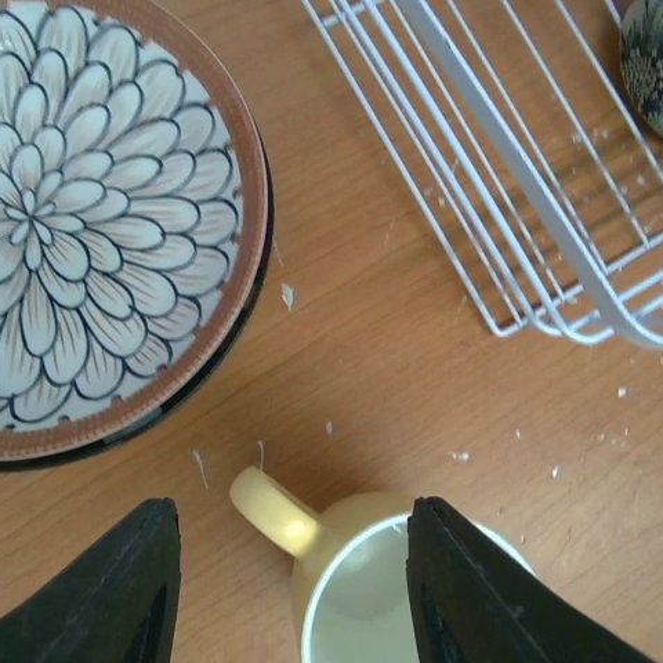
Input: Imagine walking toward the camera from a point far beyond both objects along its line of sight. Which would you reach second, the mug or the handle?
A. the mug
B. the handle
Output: B
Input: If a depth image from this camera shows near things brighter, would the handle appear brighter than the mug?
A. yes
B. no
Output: A
